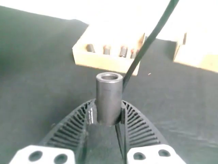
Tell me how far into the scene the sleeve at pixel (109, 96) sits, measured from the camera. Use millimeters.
It's about 114 millimeters away.
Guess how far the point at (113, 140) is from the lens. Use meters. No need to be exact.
Estimated at 0.25 meters.
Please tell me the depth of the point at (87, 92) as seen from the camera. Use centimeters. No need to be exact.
32 centimeters.
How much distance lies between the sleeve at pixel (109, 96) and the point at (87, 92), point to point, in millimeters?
I'd say 216 millimeters.
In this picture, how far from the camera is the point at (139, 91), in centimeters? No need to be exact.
34 centimeters, roughly.
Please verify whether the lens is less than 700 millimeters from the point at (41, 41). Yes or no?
yes
